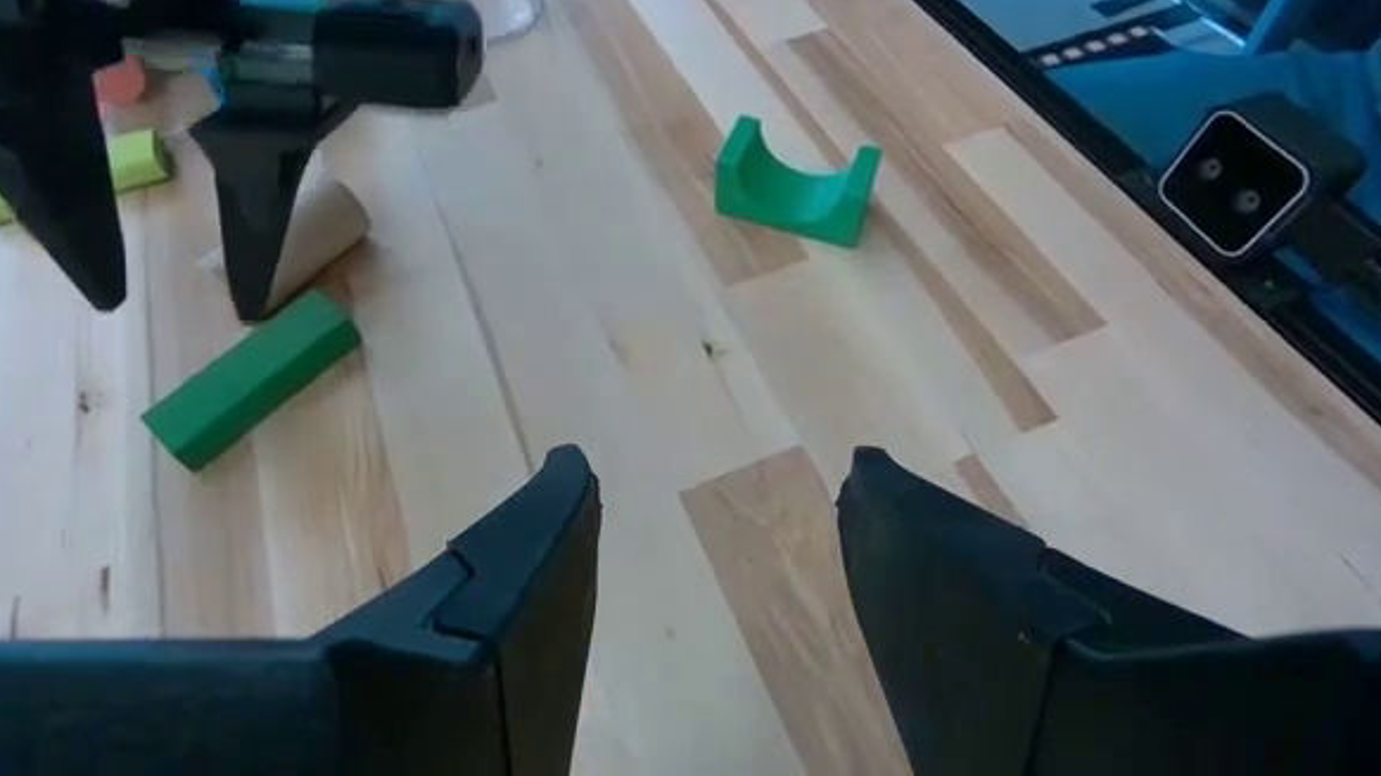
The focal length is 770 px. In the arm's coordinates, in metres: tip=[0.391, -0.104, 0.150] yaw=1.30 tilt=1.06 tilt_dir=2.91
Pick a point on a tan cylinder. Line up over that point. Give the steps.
Tan cylinder: at (323, 224)
Going straight down, the gripper lands at: (719, 743)
Offset right in the picture: about -0.144 m
Offset up in the picture: about 0.177 m
Picture right, in the arm's axes = (cos(yaw), sin(yaw)) = (cos(1.30), sin(1.30)) = (0.267, 0.964)
Picture up, in the arm's axes = (-sin(yaw), cos(yaw)) = (-0.964, 0.267)
Move = offset right * picture right + offset up * picture up = -0.144 * (0.267, 0.964) + 0.177 * (-0.964, 0.267) = (-0.209, -0.092) m
New position = tip + move = (0.391, -0.104) + (-0.209, -0.092) = (0.182, -0.196) m
Distance to move = sqrt((-0.209)^2 + (-0.092)^2) = 0.228 m
Lined up before moving (within 0.02 m)? 0.228 >= 0.02, so no
